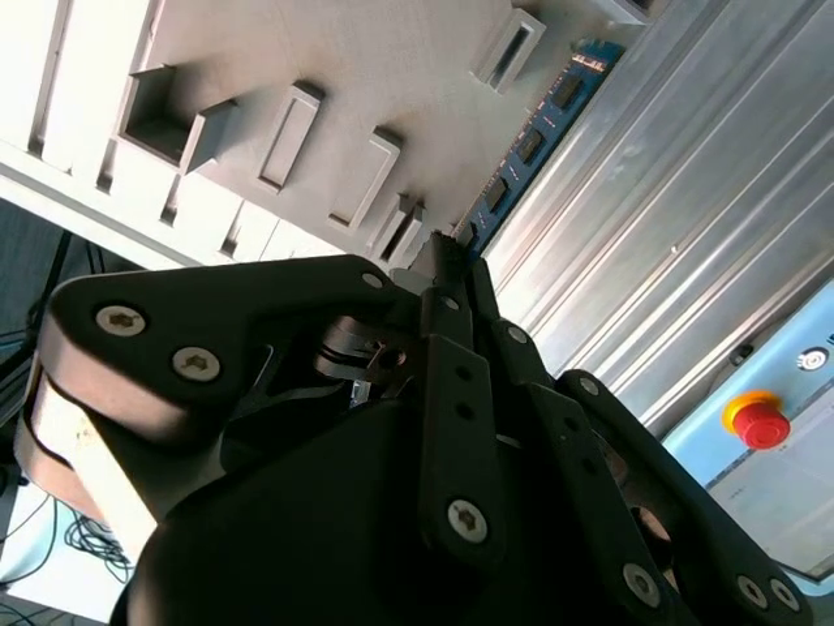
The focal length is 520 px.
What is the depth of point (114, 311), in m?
0.08
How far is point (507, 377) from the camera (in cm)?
11.3
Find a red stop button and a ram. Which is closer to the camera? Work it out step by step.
Red stop button: at (759, 420), depth ≈ 31.1 cm
Ram: at (531, 141), depth ≈ 15.3 cm
Depths: 15.3 < 31.1
Answer: ram
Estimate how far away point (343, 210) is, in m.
0.29
